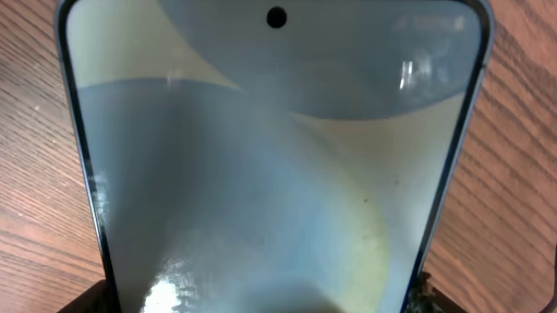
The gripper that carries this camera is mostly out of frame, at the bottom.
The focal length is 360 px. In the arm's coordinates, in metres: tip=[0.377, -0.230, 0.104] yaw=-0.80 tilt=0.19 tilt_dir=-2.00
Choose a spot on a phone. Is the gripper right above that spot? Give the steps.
Phone: pixel (271, 176)
Spot straight below the gripper: (247, 301)
Error right in the picture ≈ 0.005 m
Error up in the picture ≈ 0.041 m
Picture right, in the arm's axes = (cos(yaw), sin(yaw)) = (cos(-0.80), sin(-0.80)) = (0.697, -0.717)
Picture up, in the arm's axes = (-sin(yaw), cos(yaw)) = (0.717, 0.697)
Move = error right * picture right + error up * picture up = 0.005 * (0.697, -0.717) + 0.041 * (0.717, 0.697) = (0.033, 0.025) m
Goal = tip + move = (0.377, -0.230) + (0.033, 0.025) = (0.410, -0.205) m
Length of the move = sqrt(0.033^2 + 0.025^2) = 0.041 m
Lined up (within 0.02 m)? 0.041 >= 0.02, so no
